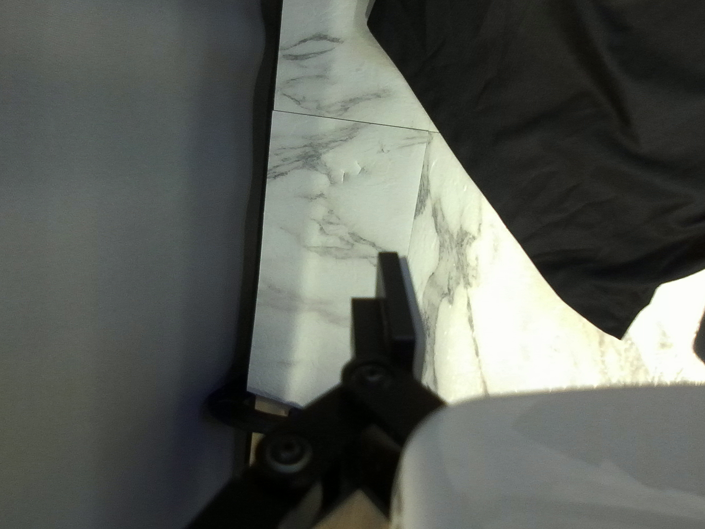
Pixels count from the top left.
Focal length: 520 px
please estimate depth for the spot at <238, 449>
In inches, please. Depth: 26.3 in.
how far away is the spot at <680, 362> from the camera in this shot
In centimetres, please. Close to 44.3 cm.
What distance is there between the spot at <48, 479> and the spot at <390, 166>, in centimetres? Approximately 37.9 cm.
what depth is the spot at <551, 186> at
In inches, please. Roughly 17.6 in from the viewpoint.
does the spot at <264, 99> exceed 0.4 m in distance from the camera yes
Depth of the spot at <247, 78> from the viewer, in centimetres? I'd estimate 51.9 cm.
